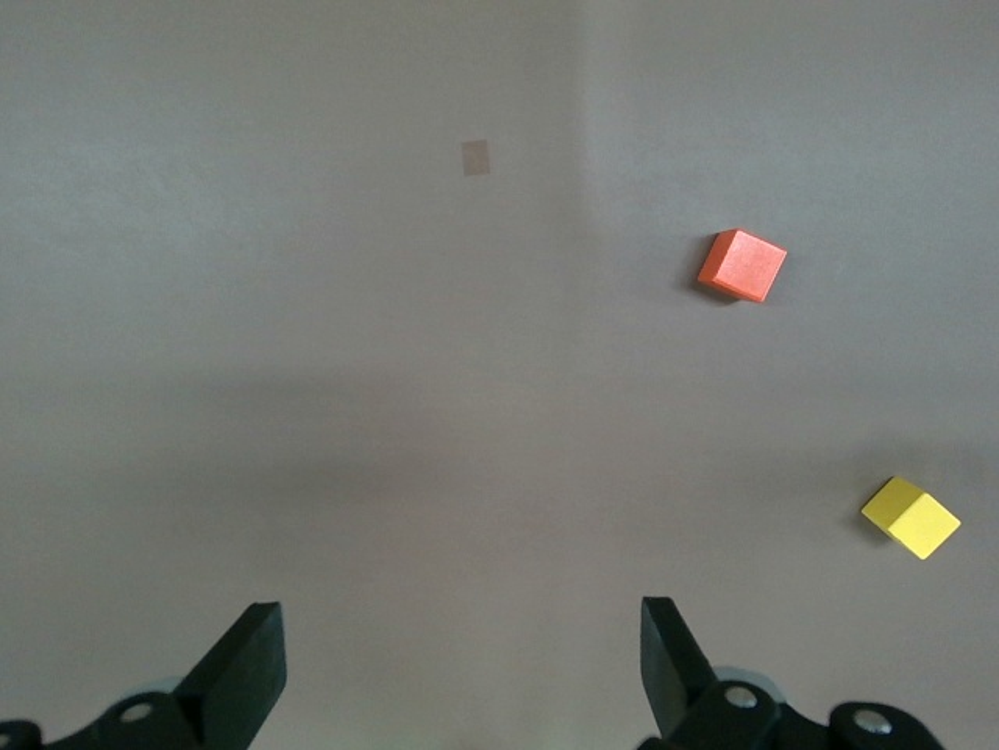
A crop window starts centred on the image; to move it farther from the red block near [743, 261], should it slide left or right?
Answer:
Left
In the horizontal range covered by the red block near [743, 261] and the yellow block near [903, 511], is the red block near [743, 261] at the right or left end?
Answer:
Left
